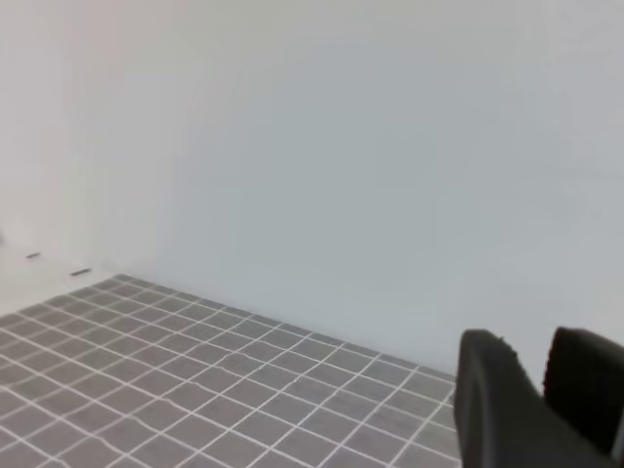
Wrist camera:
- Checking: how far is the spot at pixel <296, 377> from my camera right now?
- 0.627 m.
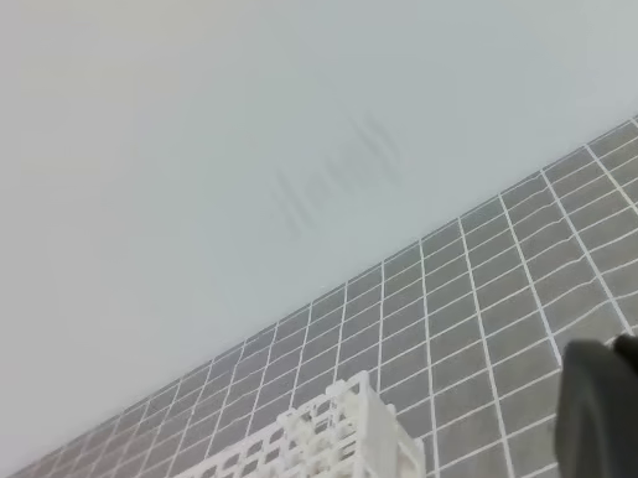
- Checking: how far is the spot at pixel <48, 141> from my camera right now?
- 0.792 m.
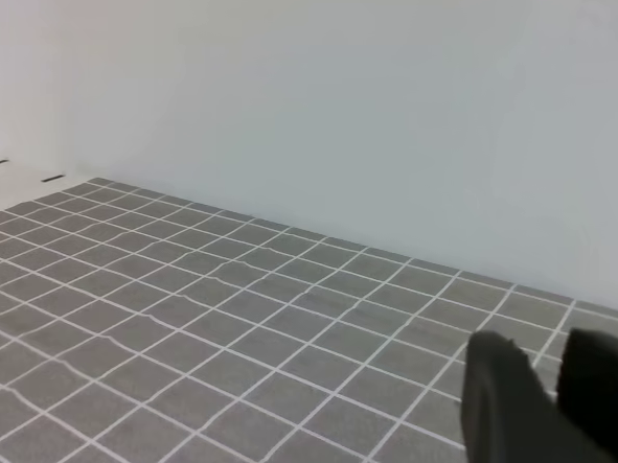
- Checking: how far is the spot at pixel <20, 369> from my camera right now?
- 0.434 m.
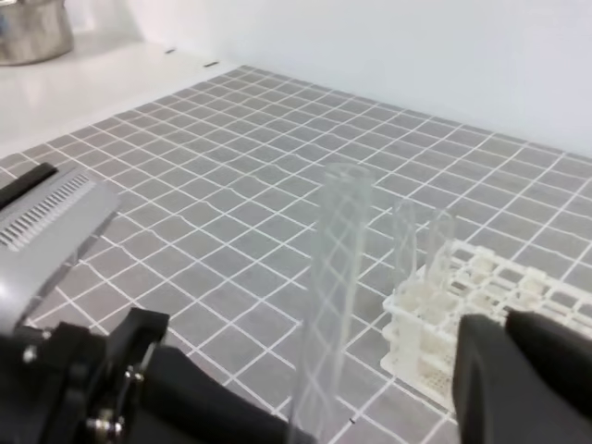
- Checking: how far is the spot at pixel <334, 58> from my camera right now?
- 0.908 m.
